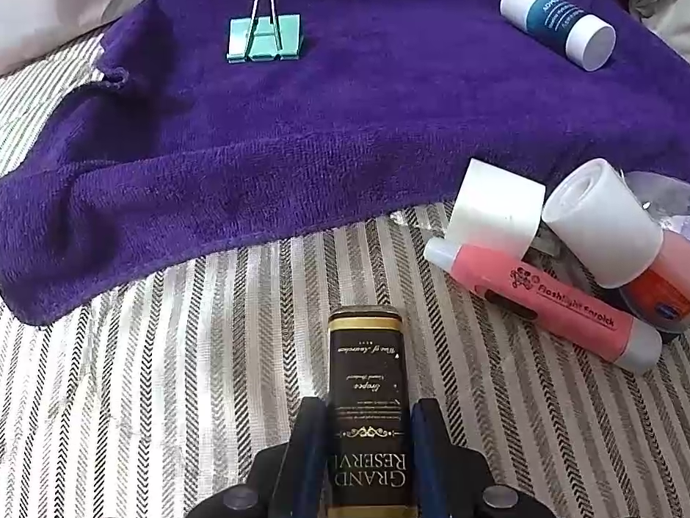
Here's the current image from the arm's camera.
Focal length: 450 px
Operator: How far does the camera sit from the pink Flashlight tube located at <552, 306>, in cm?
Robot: 13.5 cm
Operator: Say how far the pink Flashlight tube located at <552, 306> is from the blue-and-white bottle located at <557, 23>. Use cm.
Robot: 20.2 cm
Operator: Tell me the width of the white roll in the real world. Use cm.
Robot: 2.8 cm
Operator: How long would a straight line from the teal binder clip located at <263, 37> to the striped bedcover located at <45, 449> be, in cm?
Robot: 22.9 cm
